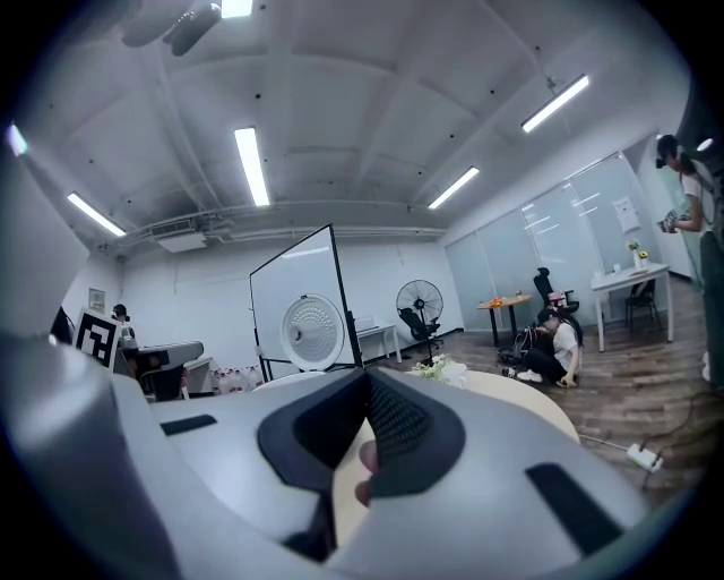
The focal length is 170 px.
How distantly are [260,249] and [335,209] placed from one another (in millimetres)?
1828

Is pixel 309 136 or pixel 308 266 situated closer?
pixel 308 266

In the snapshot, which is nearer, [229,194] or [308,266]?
[308,266]

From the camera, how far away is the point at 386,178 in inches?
131.85

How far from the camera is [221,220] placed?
221.6 centimetres

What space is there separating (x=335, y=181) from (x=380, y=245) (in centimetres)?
174.1

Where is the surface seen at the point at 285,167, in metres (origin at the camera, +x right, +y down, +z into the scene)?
(-1.450, -2.068, 2.437)

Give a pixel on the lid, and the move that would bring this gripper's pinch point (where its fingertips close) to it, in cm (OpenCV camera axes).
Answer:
(312, 332), offset (-18.6, 10.6, 45.1)

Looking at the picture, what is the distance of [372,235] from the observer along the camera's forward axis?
144.36 inches

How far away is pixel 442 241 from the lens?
177.77 inches

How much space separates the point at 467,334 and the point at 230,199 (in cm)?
584.5

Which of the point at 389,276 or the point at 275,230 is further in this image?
the point at 389,276

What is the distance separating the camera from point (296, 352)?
1.849 feet

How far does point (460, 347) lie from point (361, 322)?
2.006m

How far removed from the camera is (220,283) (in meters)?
2.665

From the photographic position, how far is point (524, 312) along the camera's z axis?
8.747ft

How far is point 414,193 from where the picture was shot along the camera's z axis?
3.734m

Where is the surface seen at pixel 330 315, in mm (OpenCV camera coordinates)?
(-124, 96, 543)
